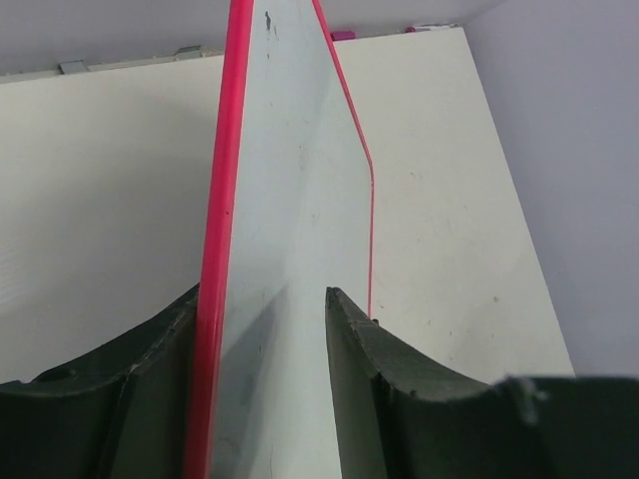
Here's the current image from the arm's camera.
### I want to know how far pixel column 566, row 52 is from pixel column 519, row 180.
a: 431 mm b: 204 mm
b: 204 mm

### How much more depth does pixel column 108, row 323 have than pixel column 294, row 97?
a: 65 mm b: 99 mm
b: 99 mm

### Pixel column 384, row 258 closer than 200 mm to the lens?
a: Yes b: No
b: No

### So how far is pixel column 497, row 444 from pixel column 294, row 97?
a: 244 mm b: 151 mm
b: 151 mm

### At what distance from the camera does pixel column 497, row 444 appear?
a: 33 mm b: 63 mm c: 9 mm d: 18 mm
a: 33 mm

